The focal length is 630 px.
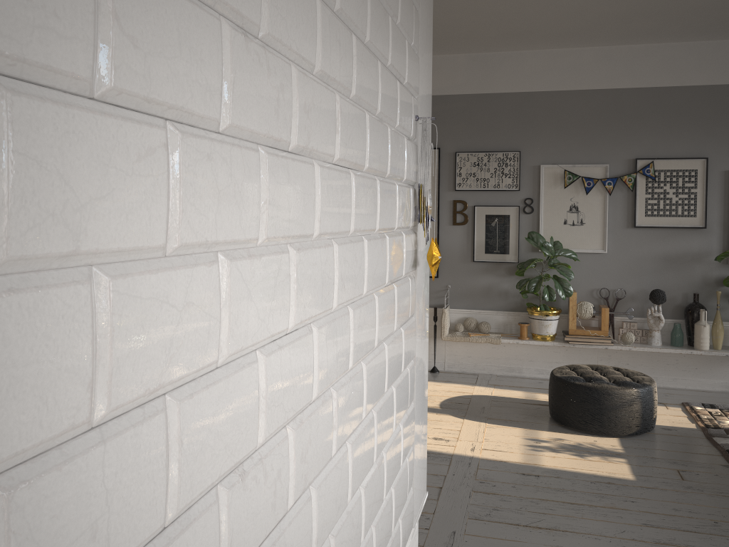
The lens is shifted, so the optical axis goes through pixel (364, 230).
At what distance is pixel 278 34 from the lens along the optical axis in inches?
30.2

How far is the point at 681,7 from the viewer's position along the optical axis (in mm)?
4548

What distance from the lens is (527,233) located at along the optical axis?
5429 millimetres

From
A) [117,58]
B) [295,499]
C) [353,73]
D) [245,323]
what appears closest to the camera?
[117,58]

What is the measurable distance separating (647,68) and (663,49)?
205mm

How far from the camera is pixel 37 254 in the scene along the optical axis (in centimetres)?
40

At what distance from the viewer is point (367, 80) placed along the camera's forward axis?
1184mm

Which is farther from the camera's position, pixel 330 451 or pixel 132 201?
pixel 330 451

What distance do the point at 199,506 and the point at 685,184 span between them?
5692mm

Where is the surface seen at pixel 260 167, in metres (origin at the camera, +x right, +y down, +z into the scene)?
(-0.12, -0.07, 0.74)

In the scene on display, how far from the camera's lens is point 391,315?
142cm

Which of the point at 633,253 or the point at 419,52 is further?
the point at 633,253

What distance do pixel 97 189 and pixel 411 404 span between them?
1423 mm

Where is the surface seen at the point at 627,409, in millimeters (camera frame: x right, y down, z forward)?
(1750, 1193, 4190)

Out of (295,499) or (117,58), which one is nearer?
(117,58)

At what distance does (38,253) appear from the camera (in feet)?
1.30

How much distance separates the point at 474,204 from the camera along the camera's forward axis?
5.92 meters

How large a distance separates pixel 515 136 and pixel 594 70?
2.89 feet

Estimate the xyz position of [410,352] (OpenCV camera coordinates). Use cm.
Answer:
(12, 32, 167)

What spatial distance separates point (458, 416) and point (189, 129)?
4406mm

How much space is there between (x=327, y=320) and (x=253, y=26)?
467mm

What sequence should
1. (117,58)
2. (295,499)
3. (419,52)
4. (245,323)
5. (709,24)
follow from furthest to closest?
(709,24), (419,52), (295,499), (245,323), (117,58)

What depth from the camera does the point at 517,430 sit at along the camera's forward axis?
4.35 metres
